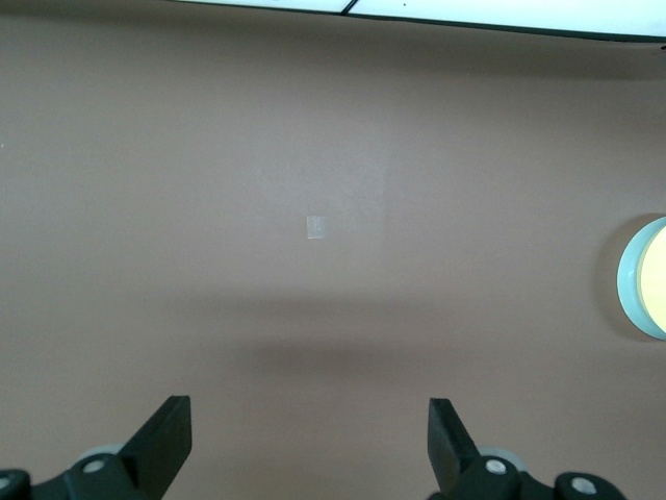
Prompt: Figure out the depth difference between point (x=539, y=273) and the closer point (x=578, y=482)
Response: 18.3 inches

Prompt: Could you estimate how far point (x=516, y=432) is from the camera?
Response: 22.5 inches

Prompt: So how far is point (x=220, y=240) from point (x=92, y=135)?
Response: 8.5 inches

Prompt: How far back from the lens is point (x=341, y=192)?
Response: 21.4 inches

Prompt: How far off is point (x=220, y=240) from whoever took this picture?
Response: 21.3 inches

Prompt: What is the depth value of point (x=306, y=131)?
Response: 21.2 inches

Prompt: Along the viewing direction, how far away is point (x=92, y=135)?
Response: 20.8 inches

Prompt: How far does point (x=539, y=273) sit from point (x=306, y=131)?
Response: 14.8 inches

